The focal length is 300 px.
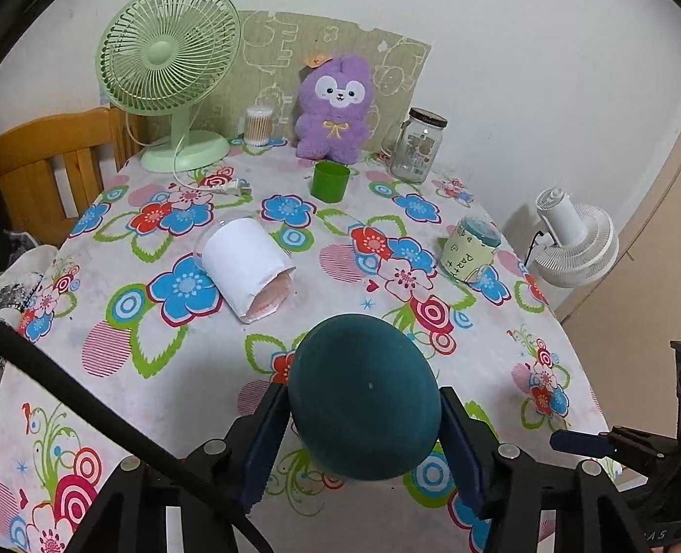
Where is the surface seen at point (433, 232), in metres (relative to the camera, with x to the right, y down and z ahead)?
(0.141, -0.069, 0.443)

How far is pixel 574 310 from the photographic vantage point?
108.2 centimetres

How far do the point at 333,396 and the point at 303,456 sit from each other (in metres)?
0.139

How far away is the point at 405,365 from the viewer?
0.098 metres

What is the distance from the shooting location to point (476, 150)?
67.1cm

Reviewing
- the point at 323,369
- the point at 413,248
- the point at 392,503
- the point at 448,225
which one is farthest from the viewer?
the point at 448,225

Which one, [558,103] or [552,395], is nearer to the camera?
[552,395]

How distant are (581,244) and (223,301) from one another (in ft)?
2.778

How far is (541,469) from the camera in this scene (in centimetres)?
5.4

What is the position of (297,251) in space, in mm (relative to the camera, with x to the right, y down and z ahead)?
(-50, -29, 346)

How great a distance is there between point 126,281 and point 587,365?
153.9 centimetres

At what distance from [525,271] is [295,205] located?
15.06 inches

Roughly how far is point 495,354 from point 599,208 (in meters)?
0.734

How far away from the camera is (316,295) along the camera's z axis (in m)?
0.305

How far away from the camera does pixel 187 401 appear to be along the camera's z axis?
0.199 meters

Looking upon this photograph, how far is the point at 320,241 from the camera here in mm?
369

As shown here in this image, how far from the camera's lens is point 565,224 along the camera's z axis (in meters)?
0.627

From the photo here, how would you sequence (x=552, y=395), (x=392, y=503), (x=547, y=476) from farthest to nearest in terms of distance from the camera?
(x=552, y=395), (x=392, y=503), (x=547, y=476)

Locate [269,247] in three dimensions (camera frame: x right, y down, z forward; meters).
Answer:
(-0.060, -0.026, 0.251)

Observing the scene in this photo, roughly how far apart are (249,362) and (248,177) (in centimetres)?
32.9

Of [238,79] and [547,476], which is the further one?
[238,79]

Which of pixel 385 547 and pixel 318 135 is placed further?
pixel 318 135

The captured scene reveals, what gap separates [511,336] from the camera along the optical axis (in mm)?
321
